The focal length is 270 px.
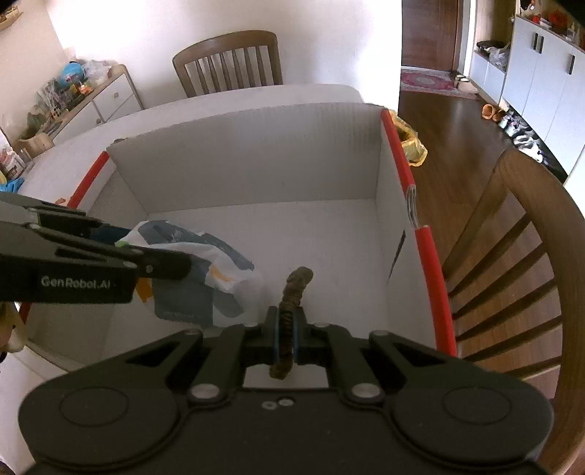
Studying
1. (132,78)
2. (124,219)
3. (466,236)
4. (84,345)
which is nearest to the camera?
(84,345)

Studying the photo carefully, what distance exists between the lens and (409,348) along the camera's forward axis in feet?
0.252

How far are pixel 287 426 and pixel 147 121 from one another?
62.4 centimetres

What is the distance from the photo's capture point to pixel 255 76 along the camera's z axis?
99.9cm

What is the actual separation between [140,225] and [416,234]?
0.181 m

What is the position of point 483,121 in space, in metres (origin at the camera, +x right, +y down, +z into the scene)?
(1.580, -1.033, 1.585)

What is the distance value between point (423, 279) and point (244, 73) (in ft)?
3.929

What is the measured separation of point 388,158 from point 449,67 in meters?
3.067

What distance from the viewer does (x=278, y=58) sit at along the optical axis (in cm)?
89.0

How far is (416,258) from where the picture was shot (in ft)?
0.420

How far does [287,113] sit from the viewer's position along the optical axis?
0.665 ft

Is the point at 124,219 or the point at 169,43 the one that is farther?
the point at 169,43

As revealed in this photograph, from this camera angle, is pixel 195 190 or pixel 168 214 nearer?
pixel 195 190

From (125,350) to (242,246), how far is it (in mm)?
159

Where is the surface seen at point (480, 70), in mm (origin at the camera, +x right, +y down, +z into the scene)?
(1807, -1677, 1636)

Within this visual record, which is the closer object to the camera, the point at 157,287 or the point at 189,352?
the point at 189,352

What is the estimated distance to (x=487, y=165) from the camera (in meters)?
1.315

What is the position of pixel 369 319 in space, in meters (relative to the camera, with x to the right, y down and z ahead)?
(0.065, 0.056, 0.205)

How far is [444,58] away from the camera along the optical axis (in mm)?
1933

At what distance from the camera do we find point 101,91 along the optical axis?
2.754ft

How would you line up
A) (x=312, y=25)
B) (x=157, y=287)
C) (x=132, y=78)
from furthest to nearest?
(x=132, y=78) → (x=312, y=25) → (x=157, y=287)

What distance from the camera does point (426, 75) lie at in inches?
78.76
